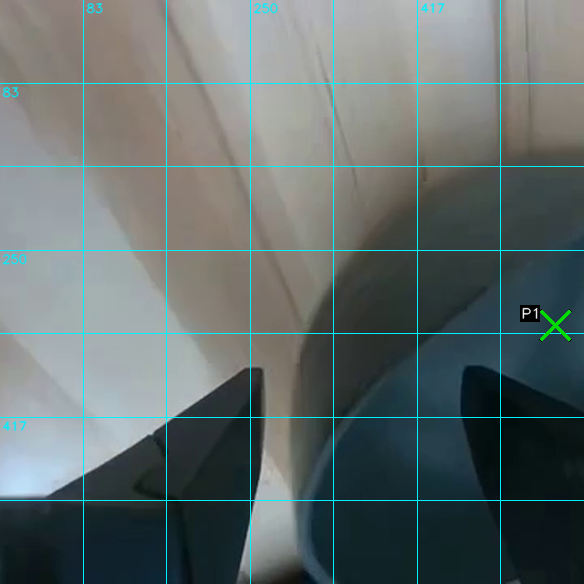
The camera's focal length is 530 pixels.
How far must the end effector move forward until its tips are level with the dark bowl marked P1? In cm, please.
Roughly 7.8 centimeters.
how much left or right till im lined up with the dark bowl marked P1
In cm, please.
7.7 centimeters right.
